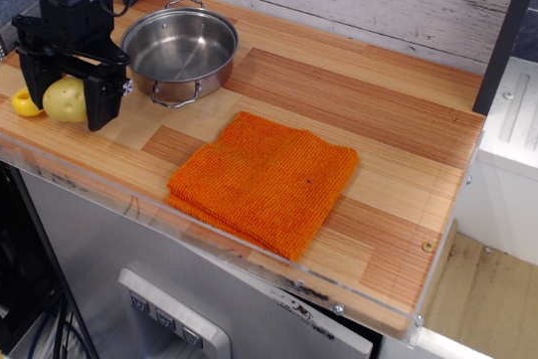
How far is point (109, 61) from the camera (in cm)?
41.1
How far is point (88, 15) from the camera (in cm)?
41.8
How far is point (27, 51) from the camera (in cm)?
44.1
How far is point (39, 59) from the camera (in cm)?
44.8
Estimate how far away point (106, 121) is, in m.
0.46
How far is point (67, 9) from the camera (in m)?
0.40
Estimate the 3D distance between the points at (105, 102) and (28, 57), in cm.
6.8
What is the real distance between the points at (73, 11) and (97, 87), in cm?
5.3
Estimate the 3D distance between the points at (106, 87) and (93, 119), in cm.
3.1
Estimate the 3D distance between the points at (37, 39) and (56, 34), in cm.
3.7
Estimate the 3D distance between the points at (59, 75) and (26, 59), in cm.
3.7
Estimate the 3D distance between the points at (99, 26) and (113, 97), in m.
0.05
